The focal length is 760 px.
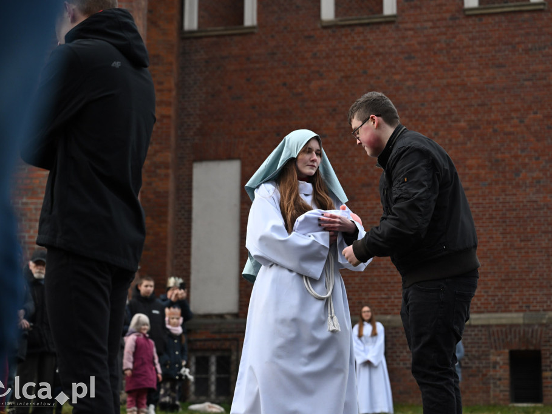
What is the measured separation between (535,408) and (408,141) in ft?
39.0

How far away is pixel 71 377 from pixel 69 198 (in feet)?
2.15

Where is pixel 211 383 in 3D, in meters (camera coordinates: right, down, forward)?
(-1.47, 4.03, 17.29)

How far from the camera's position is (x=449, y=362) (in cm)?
422

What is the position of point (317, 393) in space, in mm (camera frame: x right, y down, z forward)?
(249, 1127, 4565)

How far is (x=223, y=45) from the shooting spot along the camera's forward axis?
18.3 meters

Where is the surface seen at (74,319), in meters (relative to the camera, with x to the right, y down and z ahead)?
(-0.73, 0.41, 2.74)

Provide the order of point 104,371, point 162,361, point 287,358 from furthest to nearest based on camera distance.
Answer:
point 162,361, point 287,358, point 104,371

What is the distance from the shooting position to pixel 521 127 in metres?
16.6

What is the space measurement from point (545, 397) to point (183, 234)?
8739 millimetres

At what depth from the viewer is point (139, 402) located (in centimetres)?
995

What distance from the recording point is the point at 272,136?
17782 millimetres

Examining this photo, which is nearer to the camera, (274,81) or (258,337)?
(258,337)

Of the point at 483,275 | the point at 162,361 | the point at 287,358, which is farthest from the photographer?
the point at 483,275

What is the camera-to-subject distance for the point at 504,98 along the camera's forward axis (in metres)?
16.7

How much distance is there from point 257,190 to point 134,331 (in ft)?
18.9

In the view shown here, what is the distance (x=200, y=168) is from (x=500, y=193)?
6.92 meters

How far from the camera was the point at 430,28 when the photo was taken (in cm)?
1727

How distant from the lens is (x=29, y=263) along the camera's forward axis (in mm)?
8864

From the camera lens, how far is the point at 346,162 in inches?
678

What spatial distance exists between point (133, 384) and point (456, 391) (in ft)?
20.8

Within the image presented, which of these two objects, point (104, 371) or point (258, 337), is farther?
point (258, 337)

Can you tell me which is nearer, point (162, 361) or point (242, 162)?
point (162, 361)
